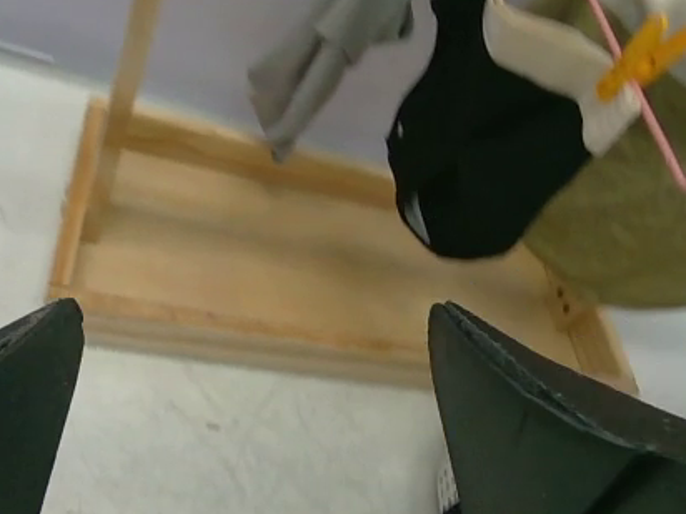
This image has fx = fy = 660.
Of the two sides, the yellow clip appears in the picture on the right.
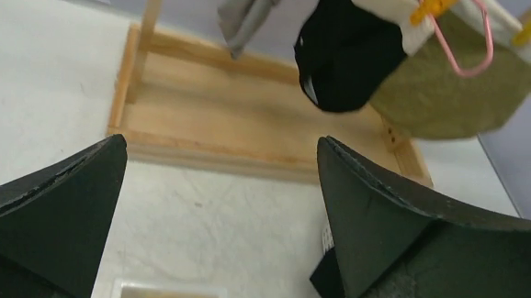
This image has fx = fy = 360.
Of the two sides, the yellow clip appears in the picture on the right.
